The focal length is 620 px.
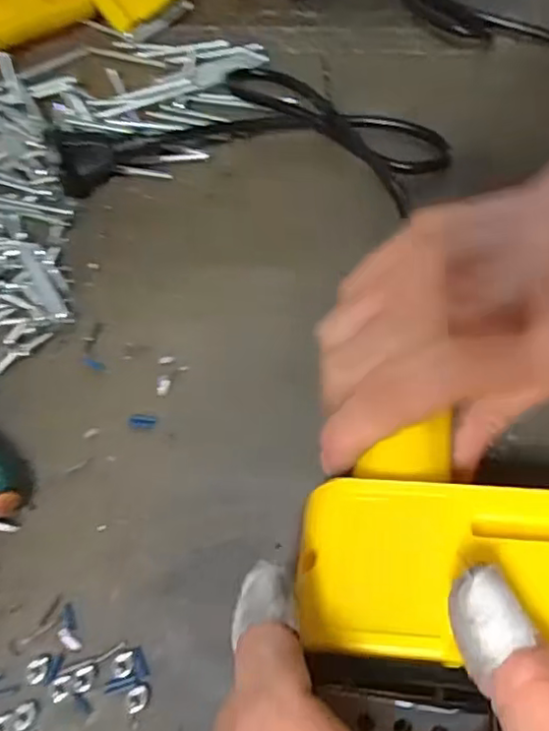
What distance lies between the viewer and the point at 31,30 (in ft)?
1.346

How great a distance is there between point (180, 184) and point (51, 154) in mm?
60

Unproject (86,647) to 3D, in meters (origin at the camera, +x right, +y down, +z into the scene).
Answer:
(-0.061, 0.095, 0.217)

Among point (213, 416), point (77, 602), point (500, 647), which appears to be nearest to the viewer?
point (500, 647)

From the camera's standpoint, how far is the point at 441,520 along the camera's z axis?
0.555ft

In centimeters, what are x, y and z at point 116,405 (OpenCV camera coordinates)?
(-6.3, 1.7, 26.7)

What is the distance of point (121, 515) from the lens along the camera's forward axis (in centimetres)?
24.0

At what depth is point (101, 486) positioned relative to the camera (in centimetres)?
24.7

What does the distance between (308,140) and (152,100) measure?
0.312 ft

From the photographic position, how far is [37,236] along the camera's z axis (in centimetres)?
32.3

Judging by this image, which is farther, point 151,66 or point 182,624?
point 151,66

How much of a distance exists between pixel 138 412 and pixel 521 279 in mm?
159

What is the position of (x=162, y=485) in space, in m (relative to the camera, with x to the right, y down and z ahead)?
(-0.041, 0.046, 0.244)

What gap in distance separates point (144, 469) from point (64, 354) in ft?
0.235

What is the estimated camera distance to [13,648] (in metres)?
0.221

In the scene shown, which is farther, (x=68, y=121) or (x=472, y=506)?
(x=68, y=121)

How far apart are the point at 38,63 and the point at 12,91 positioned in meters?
0.032

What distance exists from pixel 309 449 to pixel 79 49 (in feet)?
0.998

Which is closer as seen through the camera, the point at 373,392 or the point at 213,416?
the point at 373,392

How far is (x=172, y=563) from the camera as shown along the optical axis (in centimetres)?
22.8

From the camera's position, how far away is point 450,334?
18.8 cm

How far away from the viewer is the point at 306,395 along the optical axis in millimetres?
255

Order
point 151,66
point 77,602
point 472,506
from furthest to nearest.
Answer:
point 151,66 > point 77,602 > point 472,506
